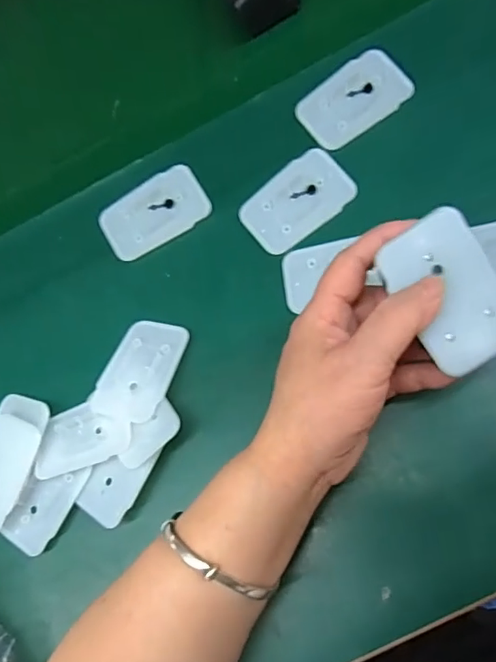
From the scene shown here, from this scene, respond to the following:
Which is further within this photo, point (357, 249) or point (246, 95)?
point (246, 95)

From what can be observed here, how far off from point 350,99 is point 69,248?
0.686 feet

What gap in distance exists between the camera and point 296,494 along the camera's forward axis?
24.2 centimetres

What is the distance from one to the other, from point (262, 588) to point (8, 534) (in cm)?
16.9

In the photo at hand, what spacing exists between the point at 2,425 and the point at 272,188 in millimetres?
230

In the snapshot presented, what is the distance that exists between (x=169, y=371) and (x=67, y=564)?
0.438ft

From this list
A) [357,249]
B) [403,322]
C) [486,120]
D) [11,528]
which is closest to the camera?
[403,322]

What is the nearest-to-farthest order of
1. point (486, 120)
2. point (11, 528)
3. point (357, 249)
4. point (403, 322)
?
point (403, 322), point (357, 249), point (11, 528), point (486, 120)

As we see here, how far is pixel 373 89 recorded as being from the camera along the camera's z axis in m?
0.381

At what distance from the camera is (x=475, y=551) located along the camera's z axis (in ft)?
0.978

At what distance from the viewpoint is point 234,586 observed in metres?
0.239

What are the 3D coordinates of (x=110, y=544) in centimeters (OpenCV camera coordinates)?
(-8.5, 13.0, 31.6)

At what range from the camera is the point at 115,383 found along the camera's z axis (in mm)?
335

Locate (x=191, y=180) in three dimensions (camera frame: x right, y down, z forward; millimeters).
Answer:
(-37, -97, 382)

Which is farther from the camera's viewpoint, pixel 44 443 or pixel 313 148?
pixel 313 148

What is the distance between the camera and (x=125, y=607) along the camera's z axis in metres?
0.232

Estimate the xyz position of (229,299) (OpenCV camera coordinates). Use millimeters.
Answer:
(-11, -19, 354)

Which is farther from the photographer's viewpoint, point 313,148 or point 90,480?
point 313,148

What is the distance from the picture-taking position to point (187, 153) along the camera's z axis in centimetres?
38.8

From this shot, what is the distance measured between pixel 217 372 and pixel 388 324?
5.39 inches

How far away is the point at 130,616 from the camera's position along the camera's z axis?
22.7 centimetres

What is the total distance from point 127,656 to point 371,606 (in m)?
0.146

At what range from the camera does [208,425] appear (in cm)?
33.4
